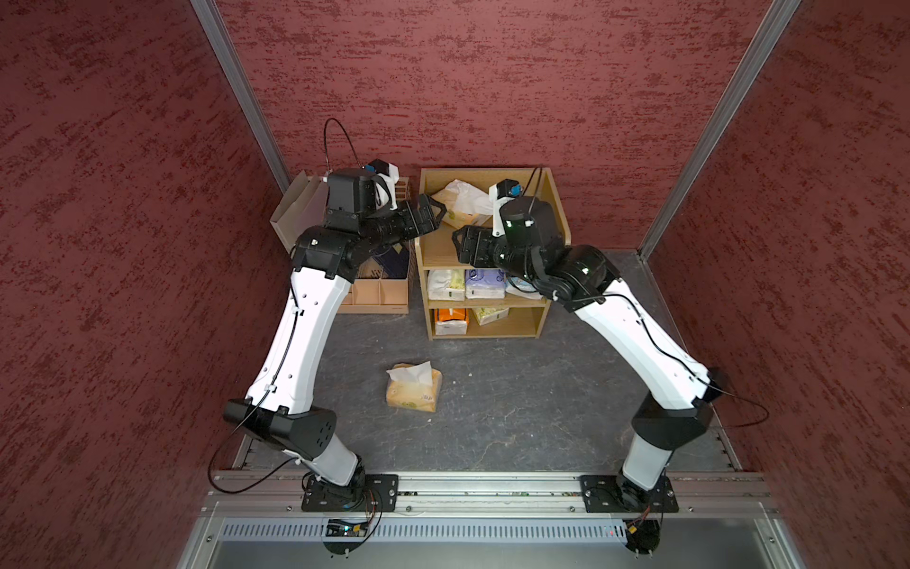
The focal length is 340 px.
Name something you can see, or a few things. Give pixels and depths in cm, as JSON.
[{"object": "orange white tissue box", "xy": [450, 322], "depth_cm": 94.5}, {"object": "dark blue book", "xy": [393, 266], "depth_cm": 106.4}, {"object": "grey cardboard folder", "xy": [280, 221], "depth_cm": 86.9}, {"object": "small green yellow tissue pack", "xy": [495, 314], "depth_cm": 98.9}]
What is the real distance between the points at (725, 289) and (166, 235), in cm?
126.7
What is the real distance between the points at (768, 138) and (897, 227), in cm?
33.0
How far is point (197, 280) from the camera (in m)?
0.715
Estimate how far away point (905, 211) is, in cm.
53.0
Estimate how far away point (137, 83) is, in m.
0.586
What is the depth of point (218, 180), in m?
0.777
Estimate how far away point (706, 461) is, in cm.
81.3
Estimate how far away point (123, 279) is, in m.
0.563
